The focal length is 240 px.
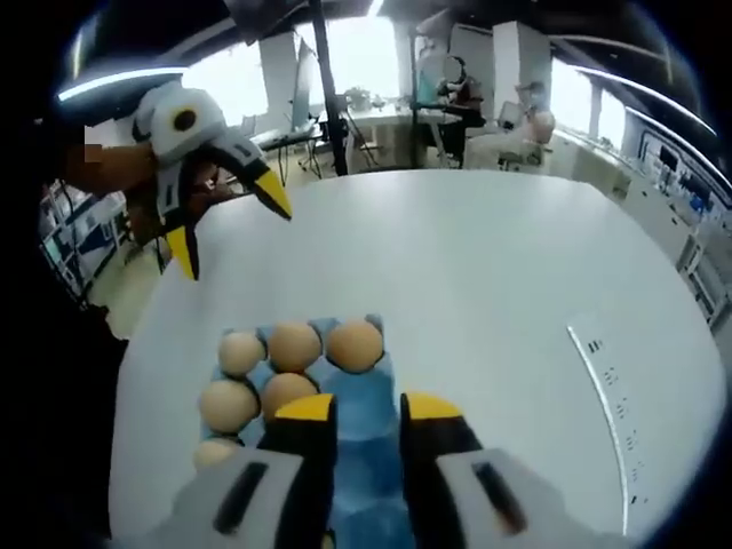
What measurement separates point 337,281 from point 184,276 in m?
0.254

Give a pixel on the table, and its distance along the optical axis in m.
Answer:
(492,275), 0.251 m

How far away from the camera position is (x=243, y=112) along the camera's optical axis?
8.957 feet

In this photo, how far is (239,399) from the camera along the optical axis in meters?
0.128

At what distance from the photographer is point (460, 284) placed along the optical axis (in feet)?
0.802

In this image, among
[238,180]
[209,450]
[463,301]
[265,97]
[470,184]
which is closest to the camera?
[209,450]

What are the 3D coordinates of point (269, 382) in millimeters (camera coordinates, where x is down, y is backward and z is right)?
(62, -131, -62)

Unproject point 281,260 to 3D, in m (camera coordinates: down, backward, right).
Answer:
(-0.028, -0.294, -0.112)

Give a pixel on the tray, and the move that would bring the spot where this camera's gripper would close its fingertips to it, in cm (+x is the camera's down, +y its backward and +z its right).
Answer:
(364,387), offset (1.6, -2.4, -1.5)

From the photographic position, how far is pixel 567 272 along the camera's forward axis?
246 millimetres

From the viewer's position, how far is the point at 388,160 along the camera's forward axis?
2641 millimetres

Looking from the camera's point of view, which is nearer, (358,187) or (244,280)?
(244,280)

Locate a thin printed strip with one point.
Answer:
(601,378)

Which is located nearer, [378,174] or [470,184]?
[470,184]

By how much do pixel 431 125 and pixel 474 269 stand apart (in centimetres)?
184.3

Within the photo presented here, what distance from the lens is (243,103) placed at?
2.629 m

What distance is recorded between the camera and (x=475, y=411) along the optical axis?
0.492ft

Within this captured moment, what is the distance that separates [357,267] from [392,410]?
0.560ft

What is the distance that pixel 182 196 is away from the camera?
0.530 feet

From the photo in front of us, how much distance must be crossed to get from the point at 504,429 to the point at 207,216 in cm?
61.8
